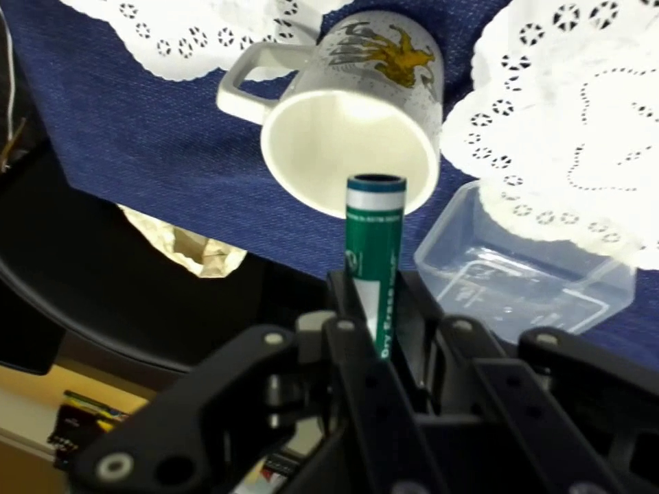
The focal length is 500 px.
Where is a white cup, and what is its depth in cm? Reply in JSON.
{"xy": [356, 120], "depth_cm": 32.4}
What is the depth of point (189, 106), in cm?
39.6
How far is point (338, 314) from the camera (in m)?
0.140
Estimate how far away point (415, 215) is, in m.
0.417
